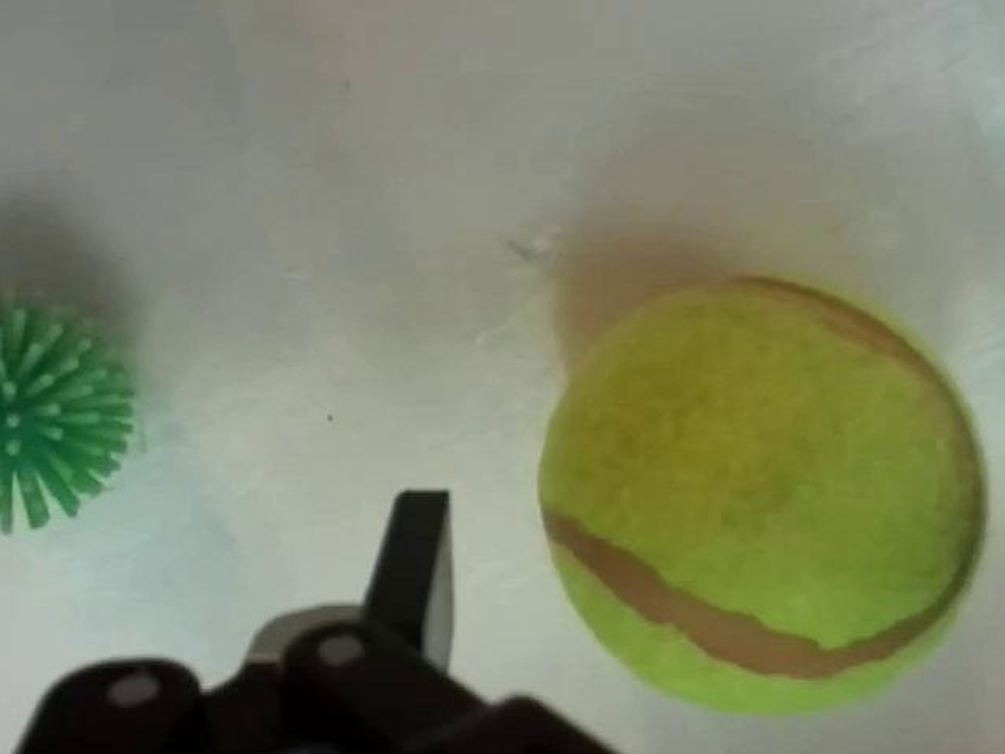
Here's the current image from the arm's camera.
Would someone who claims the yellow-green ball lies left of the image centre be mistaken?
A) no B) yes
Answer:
B)
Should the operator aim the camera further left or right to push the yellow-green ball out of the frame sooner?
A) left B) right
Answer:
A)
